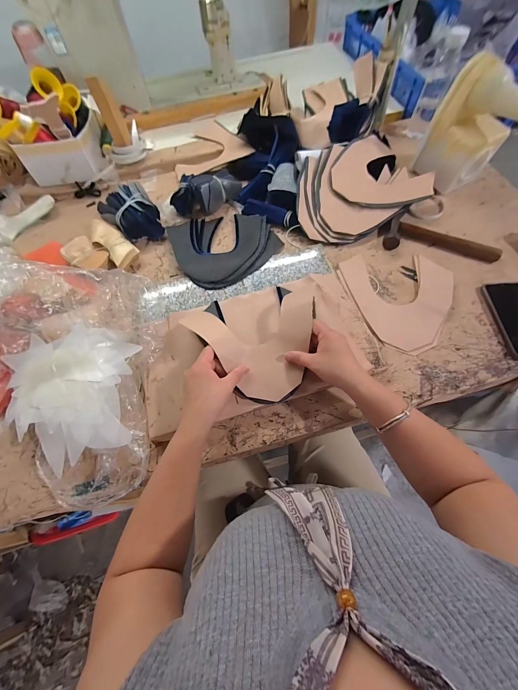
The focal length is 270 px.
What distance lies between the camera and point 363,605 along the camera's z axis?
7.60 inches

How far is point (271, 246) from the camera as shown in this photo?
1.914 feet

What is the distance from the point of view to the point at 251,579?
220 millimetres

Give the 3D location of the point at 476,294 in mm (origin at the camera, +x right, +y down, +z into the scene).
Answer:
(418, -97, 516)

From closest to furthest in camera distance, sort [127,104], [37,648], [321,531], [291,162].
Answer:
1. [321,531]
2. [291,162]
3. [127,104]
4. [37,648]

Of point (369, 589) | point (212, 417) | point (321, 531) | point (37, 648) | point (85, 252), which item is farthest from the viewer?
point (37, 648)

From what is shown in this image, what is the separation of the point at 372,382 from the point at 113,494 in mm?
406

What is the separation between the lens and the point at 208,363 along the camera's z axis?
397 millimetres

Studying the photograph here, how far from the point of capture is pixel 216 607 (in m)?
0.21

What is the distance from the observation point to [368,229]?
581 millimetres

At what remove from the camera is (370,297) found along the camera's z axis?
1.727 ft

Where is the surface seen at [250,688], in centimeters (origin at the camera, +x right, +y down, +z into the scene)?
(-0.5, 20.6, 16.1)

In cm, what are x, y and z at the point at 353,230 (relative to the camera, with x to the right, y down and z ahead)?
(20.3, -24.7, 57.5)

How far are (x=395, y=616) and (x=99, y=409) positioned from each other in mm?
414

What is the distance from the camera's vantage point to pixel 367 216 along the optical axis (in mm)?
582

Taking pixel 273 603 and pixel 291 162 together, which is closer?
pixel 273 603

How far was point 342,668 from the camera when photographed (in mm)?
165

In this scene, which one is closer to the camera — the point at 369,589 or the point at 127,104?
the point at 369,589

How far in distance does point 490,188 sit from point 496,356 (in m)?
0.46

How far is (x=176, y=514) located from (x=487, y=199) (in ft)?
2.94

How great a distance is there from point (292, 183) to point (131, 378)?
53.5cm

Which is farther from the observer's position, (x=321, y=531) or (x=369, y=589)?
(x=321, y=531)

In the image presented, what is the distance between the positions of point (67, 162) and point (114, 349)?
0.54 m
